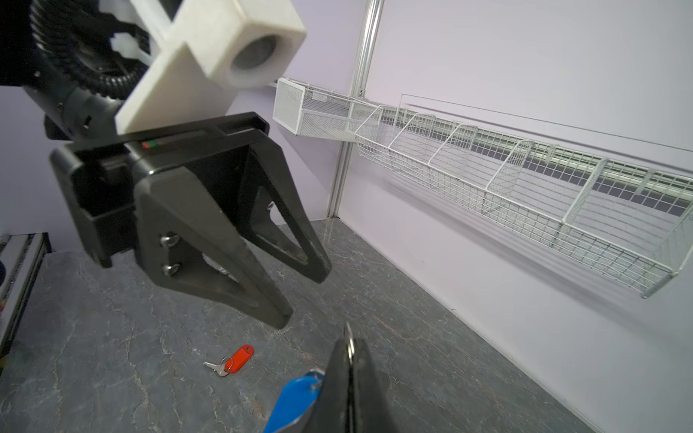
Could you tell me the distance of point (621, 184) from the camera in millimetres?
391

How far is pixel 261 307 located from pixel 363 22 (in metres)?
0.880

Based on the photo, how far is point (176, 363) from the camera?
370mm

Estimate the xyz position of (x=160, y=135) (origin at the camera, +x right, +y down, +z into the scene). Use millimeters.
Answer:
(-89, -36, 120)

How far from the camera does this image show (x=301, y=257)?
0.156m

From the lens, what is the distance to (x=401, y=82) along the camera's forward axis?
68.8 centimetres

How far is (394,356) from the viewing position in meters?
0.466

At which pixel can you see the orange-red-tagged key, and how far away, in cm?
(241,359), 39.2 cm

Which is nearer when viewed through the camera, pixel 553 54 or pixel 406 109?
pixel 553 54

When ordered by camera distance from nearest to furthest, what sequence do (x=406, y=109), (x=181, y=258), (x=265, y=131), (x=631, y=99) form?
(x=181, y=258), (x=265, y=131), (x=631, y=99), (x=406, y=109)

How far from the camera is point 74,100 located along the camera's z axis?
5.46 inches

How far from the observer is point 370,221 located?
83.7cm

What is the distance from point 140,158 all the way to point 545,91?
0.605 meters

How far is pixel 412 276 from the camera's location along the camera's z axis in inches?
27.73

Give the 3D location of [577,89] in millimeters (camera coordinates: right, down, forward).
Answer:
(399, -206, 424)

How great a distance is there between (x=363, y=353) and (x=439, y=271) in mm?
632

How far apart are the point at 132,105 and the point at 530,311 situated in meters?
0.664

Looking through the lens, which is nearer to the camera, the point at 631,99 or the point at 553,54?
the point at 631,99
